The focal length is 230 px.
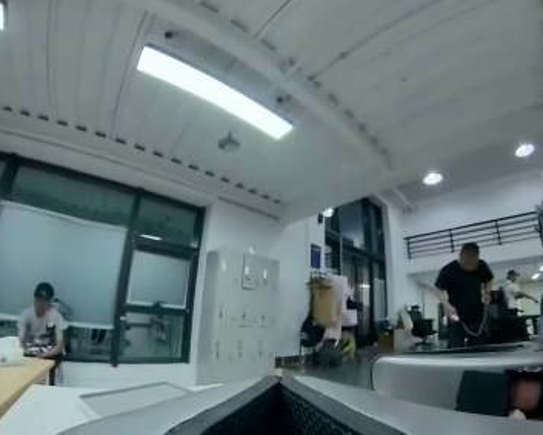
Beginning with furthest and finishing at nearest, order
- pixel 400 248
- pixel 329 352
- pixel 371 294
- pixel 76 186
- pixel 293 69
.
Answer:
pixel 400 248
pixel 371 294
pixel 329 352
pixel 76 186
pixel 293 69

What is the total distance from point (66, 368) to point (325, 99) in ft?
11.12

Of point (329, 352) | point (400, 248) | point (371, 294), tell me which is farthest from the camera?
point (400, 248)

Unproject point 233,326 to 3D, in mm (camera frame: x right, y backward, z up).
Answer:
(-422, -2293, -1166)

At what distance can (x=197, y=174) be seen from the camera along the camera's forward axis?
2.96 metres

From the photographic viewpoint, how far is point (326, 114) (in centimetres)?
180.4

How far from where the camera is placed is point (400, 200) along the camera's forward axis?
6.93 meters

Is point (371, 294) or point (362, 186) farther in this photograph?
point (371, 294)

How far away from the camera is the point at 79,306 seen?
1951mm

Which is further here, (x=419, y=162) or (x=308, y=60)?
(x=419, y=162)

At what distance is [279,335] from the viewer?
10.122ft

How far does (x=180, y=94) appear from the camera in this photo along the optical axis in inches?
74.17

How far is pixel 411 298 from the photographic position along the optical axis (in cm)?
646.9

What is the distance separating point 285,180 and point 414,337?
5095 mm

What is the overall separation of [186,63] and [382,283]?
6.64 metres

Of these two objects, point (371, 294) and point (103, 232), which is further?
point (371, 294)

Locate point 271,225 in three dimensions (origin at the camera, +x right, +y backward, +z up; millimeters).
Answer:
(1, -3637, -117)

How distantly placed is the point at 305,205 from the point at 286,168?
2.482ft

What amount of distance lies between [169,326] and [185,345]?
1.004ft

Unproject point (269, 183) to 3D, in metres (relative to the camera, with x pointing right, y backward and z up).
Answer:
(-0.020, -3.178, 0.460)

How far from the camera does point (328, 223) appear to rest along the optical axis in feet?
16.71

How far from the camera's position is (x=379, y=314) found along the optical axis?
554.5 cm

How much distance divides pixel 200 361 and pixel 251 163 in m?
2.37
